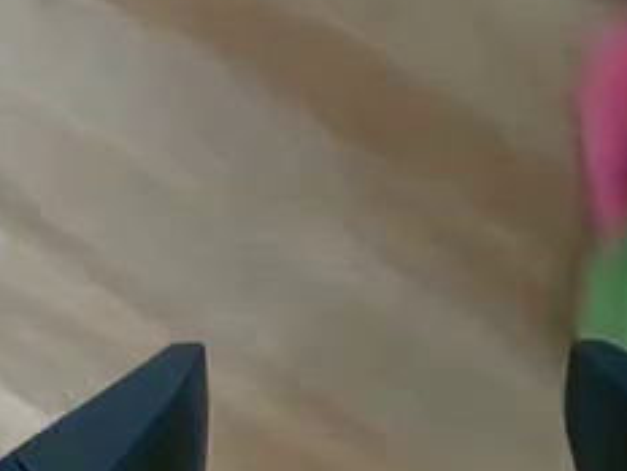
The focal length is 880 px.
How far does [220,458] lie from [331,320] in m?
0.058

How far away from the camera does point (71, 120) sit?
1.015 feet

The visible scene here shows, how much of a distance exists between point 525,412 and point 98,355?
14.3 cm

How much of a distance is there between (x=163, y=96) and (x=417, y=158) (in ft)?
0.302

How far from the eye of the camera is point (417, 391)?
0.291m

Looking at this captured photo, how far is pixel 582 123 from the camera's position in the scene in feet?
0.986

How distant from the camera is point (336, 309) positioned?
29.6 centimetres

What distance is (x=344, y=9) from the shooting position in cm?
31.5

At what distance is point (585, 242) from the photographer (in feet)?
0.979

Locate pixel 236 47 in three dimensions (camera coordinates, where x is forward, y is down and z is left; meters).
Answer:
(0.313, -0.067, 0.027)

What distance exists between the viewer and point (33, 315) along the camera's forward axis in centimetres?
29.8

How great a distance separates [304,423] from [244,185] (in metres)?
0.083

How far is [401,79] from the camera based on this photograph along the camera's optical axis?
310mm

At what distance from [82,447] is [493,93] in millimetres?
256

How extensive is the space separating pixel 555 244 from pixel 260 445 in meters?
0.120

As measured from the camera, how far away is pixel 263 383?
292 millimetres

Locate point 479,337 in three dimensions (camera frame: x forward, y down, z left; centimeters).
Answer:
(29.4, 3.4, -5.5)

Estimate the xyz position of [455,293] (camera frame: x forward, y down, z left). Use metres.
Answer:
(0.296, 0.020, -0.048)
